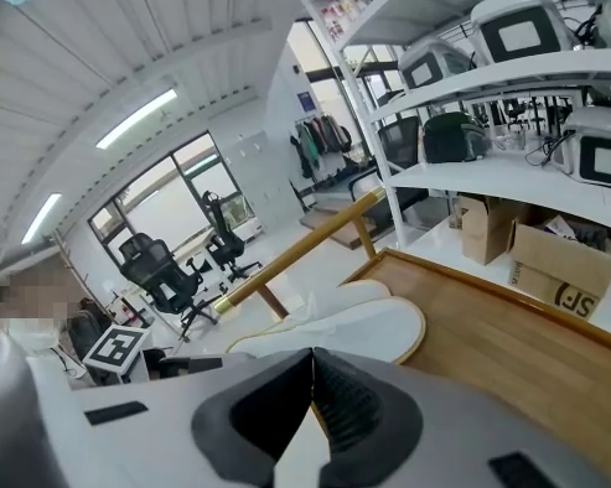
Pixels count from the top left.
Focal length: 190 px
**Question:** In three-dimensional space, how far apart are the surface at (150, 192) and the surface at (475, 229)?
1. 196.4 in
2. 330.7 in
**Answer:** 1. 196.4 in

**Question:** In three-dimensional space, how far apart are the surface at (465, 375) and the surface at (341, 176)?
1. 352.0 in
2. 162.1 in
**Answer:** 2. 162.1 in

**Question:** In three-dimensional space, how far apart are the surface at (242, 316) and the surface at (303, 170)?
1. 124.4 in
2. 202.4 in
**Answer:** 1. 124.4 in

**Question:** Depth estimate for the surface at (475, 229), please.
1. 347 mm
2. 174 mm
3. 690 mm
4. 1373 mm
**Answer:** 3. 690 mm

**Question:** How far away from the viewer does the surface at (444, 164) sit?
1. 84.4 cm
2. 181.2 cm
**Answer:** 1. 84.4 cm

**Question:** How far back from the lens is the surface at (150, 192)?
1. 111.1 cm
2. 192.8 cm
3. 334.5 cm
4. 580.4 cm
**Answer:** 3. 334.5 cm

